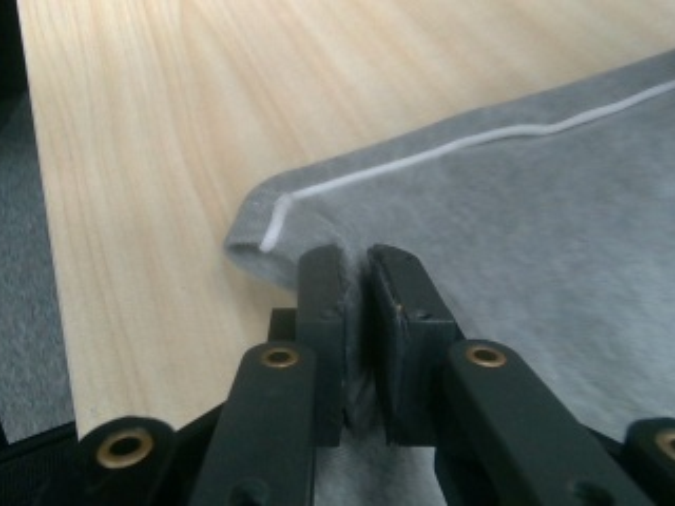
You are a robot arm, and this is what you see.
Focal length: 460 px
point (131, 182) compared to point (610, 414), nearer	point (610, 414)
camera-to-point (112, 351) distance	12 centimetres
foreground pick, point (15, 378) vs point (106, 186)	point (106, 186)
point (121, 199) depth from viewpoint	14 centimetres
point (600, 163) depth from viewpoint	13 centimetres
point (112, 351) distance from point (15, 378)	85 centimetres
